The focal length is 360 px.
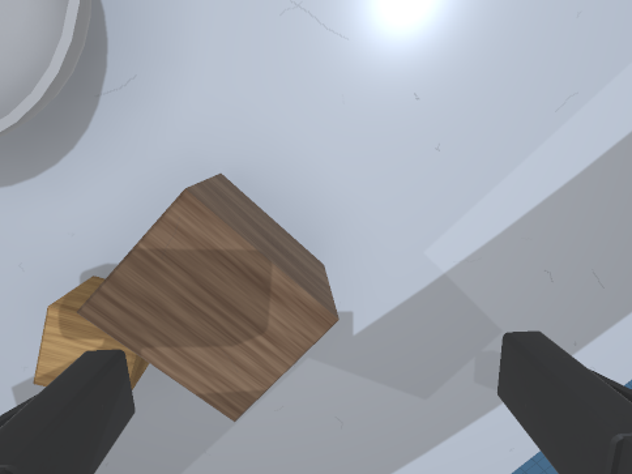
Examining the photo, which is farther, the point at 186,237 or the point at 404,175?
the point at 404,175

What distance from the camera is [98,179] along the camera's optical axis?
0.162 meters

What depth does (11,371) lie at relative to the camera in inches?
7.18

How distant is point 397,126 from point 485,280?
0.305ft

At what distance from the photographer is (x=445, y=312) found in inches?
7.53

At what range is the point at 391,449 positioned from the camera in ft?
0.695

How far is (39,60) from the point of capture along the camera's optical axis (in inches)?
5.63

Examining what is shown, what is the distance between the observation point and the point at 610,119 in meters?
0.171

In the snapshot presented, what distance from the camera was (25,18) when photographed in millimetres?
141

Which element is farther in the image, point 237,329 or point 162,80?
point 162,80

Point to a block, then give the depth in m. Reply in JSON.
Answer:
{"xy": [217, 297], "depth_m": 0.117}

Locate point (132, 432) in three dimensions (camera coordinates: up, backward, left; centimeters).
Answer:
(-10.7, -19.6, 10.0)

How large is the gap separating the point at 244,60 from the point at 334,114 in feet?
0.146

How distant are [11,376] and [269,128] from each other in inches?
7.10

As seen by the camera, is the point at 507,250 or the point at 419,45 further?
the point at 507,250

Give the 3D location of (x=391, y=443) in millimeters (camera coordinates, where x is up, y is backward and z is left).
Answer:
(-121, -211, -44)

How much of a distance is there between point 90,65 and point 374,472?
257 mm

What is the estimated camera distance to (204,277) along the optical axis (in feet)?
0.376
